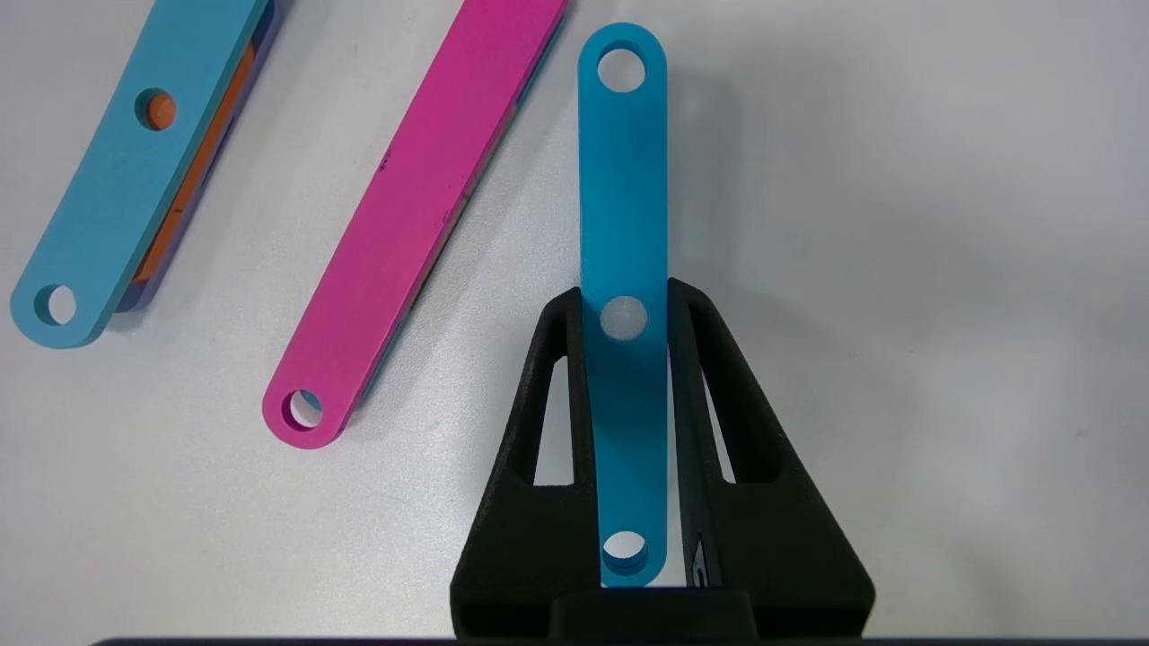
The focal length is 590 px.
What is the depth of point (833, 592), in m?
0.071
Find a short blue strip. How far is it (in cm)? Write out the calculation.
Position in the image: (624, 180)
Opposite edges: (583, 304), (666, 304)
Size in the image = 666 - 583 = 83 px
True size ~ 1.8 cm
Depth = focal length * true size / size in the image = 590 * 1.8 / 83 = 12.8 cm
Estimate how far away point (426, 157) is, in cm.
12.9
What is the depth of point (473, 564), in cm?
7.6
